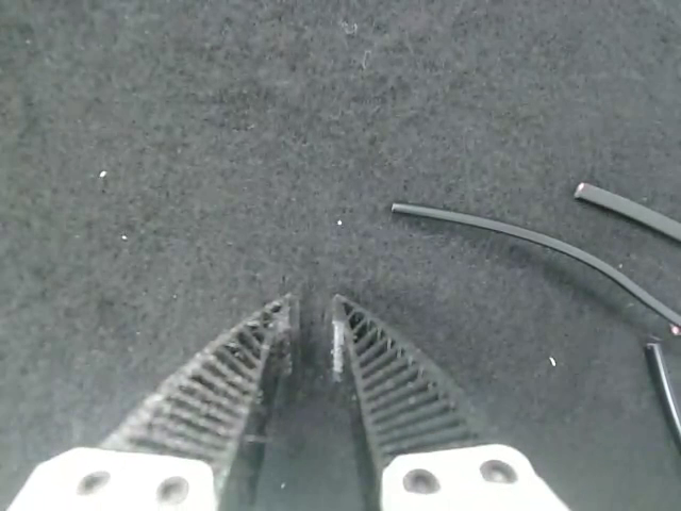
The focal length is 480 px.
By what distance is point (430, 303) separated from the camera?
138mm

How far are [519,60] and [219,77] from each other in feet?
0.294

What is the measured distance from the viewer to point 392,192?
5.45 inches

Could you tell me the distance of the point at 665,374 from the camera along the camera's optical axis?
0.142 meters

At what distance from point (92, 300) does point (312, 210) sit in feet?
0.204

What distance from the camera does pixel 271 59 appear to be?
13.7 centimetres

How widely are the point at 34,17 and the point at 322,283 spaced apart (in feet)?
0.351

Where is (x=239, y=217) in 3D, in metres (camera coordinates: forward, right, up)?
(0.133, -0.026, 0.009)

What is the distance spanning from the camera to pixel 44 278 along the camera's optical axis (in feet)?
0.403

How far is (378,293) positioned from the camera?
13.6 centimetres

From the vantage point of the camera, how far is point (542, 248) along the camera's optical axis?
0.143 metres

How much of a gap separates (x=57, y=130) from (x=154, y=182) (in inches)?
1.08

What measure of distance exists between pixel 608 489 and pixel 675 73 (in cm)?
12.9

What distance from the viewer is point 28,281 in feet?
0.399

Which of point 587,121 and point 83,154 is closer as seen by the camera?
point 83,154

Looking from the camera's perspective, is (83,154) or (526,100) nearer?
(83,154)

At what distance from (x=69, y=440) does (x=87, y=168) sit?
0.069 m

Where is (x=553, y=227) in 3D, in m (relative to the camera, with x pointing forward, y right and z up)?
(0.144, 0.065, 0.006)

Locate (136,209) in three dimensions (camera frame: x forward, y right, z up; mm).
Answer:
(128, -52, 11)

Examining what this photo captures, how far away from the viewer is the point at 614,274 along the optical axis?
14.2cm
